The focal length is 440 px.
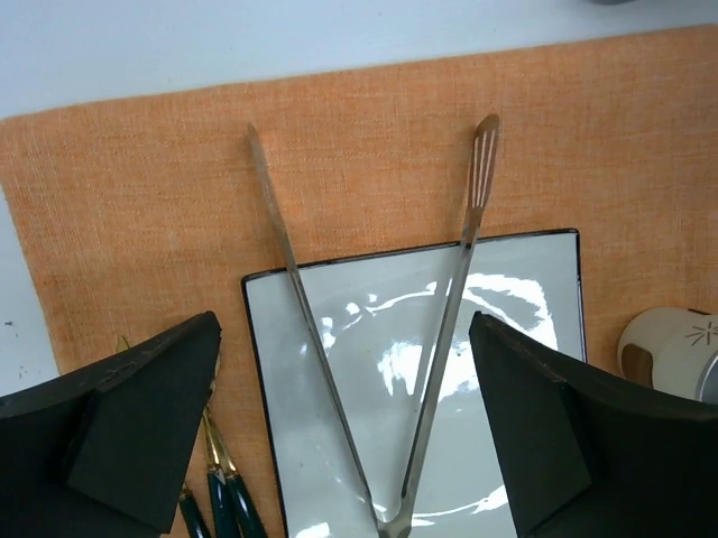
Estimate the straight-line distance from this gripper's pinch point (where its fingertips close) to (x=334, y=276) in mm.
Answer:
130

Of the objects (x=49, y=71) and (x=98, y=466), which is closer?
(x=98, y=466)

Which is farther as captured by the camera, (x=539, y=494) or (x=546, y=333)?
(x=546, y=333)

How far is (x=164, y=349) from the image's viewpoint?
111 mm

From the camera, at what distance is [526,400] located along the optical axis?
100 mm

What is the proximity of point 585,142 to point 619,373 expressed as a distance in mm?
160

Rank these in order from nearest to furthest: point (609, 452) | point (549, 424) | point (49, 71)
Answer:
point (609, 452) → point (549, 424) → point (49, 71)

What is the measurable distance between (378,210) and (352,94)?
72 millimetres

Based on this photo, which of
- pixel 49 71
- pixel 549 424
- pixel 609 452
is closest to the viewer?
pixel 609 452

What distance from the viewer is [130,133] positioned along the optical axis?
0.268m

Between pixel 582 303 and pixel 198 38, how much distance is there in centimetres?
30.1

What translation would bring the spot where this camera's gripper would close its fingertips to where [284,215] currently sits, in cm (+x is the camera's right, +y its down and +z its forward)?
(-4.4, -5.3, 13.1)

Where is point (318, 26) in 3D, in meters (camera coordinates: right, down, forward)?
(-0.029, -0.157, 0.281)

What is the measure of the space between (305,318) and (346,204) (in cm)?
7.7

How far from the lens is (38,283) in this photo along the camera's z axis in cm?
28.0

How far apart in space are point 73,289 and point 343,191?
18.5 cm

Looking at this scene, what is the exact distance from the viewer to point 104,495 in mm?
85

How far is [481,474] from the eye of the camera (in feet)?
0.976

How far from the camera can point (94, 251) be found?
0.911 ft

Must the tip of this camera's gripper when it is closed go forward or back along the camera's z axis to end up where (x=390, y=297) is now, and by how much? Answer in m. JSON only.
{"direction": "forward", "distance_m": 0.134}

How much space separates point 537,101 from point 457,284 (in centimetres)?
12.5

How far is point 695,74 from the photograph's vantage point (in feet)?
0.909

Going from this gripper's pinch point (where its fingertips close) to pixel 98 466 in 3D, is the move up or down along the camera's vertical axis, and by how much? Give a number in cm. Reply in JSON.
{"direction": "down", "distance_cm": 1.9}

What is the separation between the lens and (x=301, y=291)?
0.276 metres

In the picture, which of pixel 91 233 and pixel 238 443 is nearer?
pixel 91 233

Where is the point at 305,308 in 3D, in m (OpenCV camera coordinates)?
(-0.036, 0.025, 0.278)

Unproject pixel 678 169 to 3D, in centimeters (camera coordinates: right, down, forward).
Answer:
(20.8, -6.6, 28.8)
